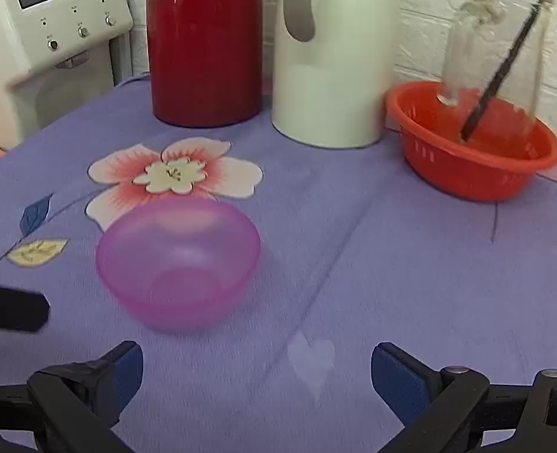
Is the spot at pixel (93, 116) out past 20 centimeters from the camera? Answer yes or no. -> Yes.
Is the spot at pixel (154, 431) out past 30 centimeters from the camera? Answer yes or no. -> No.
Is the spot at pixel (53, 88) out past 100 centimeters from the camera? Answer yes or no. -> No.
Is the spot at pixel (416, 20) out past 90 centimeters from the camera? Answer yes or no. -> No.
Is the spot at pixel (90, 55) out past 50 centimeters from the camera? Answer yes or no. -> Yes.
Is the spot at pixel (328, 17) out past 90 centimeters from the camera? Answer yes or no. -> No.
